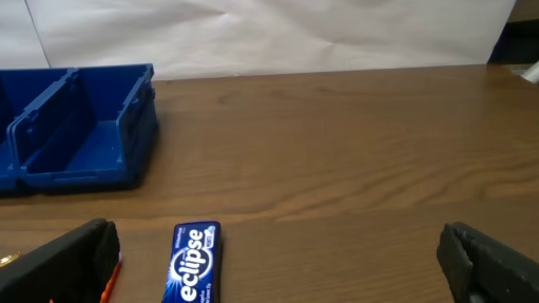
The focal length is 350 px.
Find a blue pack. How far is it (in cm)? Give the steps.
Location: (193, 275)
Opposite edges: (171, 260), (219, 264)
Size in pixels = sqrt((219 - 171)^2 + (264 - 260)^2) = 48 px
Actual size ≈ 3.7 cm
Distance from the camera = focal length * actual size / size in pixels = 350 * 3.7 / 48 = 27.0 cm
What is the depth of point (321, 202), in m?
0.350
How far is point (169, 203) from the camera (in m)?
0.348
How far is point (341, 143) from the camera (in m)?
0.444
